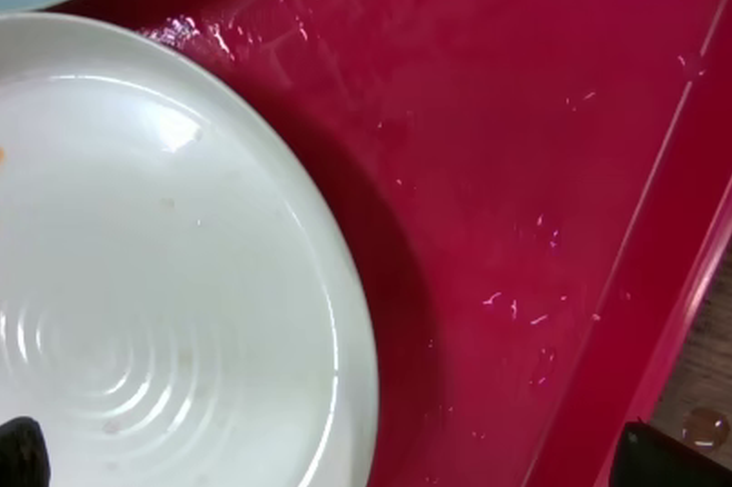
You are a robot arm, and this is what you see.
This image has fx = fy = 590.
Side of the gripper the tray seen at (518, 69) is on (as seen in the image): right
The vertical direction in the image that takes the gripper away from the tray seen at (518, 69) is down.
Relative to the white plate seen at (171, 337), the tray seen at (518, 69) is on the right in the image.
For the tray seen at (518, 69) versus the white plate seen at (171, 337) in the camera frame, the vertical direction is up.
